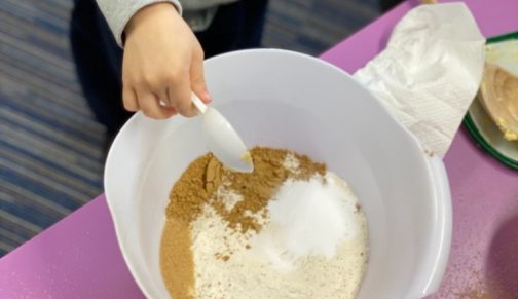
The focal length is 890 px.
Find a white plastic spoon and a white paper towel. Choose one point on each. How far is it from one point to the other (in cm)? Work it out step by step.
White plastic spoon: at (223, 139), depth ≈ 71.7 cm
White paper towel: at (430, 71), depth ≈ 82.3 cm
Gap across the image ≈ 19.7 cm
Depth gap = 82.3 − 71.7 = 10.6 cm
Distance = √(gap across the image² + depth gap²) = √(19.7² + 10.6²) = 22.4 cm
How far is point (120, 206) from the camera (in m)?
0.697
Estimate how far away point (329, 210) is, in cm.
81.6
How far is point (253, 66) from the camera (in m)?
0.780
